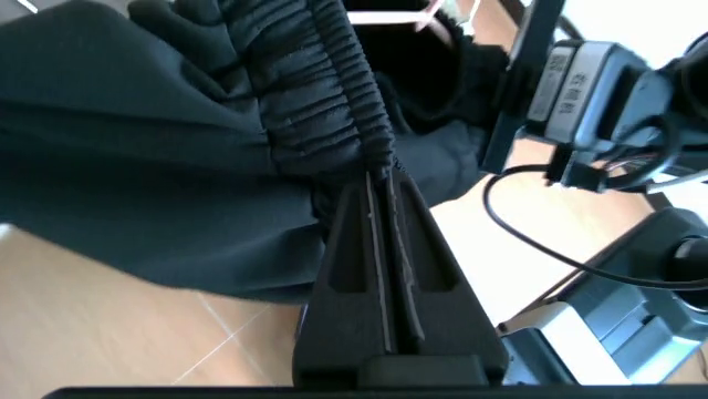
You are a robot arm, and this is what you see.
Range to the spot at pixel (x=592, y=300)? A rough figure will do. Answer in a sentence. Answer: That's 17 inches.
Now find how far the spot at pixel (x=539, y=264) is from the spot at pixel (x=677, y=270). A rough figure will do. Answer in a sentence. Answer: I'd say 43 inches.
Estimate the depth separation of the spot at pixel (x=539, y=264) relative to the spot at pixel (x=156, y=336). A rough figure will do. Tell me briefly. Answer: Something like 9 inches.
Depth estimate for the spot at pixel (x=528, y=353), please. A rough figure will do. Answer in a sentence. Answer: I'd say 17 inches.
